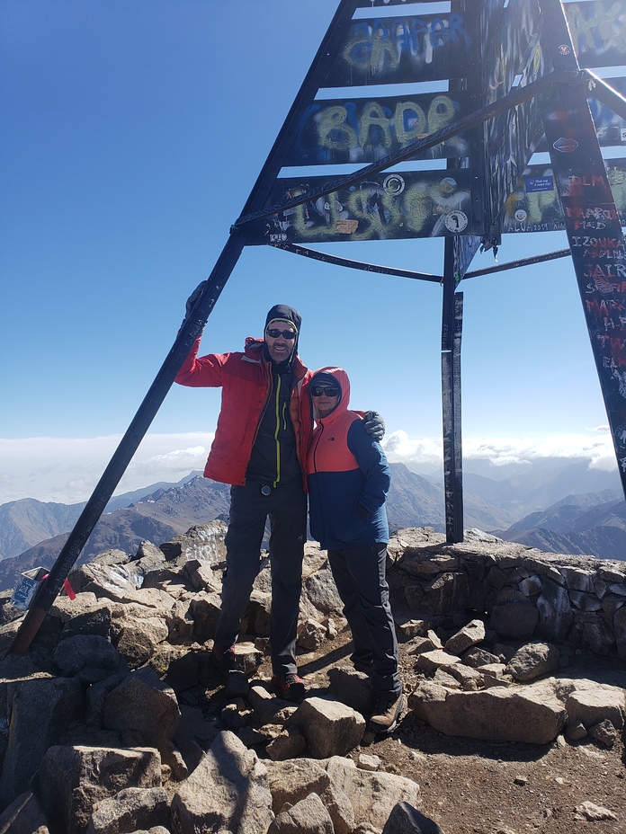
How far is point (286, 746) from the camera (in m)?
3.492
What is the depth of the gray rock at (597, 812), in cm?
286.3
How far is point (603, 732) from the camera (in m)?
3.586
